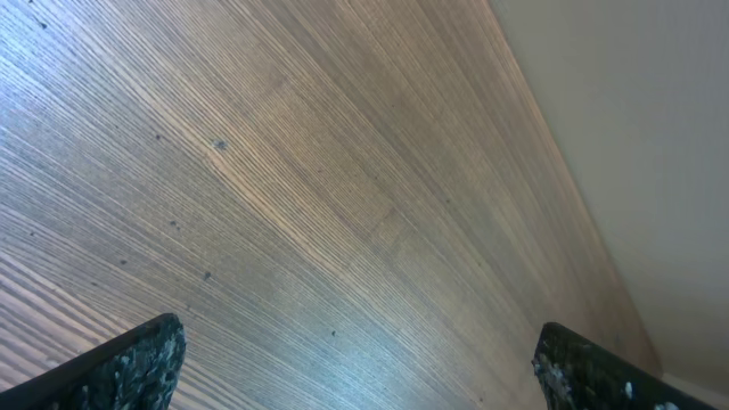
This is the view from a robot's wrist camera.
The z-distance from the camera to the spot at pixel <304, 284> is 337 mm.
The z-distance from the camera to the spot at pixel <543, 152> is 543 mm.
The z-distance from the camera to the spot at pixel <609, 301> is 708 mm.
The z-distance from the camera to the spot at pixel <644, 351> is 830 mm.
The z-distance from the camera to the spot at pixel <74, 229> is 240 mm.
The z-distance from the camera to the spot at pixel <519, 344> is 544 mm.
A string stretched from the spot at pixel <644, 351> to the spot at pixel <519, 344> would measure 511 mm.
